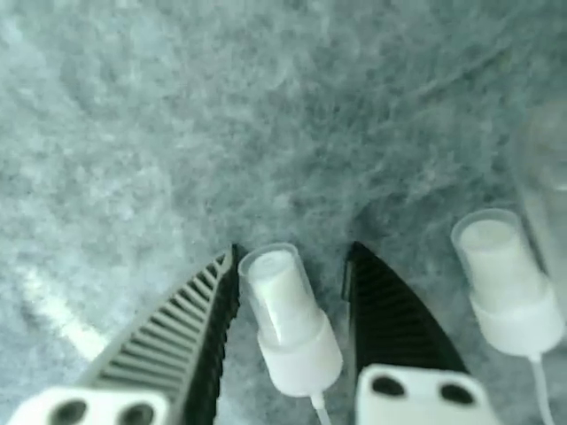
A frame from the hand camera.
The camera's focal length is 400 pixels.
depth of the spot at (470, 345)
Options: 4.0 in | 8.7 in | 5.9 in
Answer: 5.9 in
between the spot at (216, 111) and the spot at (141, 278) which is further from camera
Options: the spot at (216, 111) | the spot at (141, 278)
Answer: the spot at (141, 278)
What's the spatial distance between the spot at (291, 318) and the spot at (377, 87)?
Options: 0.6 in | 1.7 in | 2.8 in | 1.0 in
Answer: 2.8 in
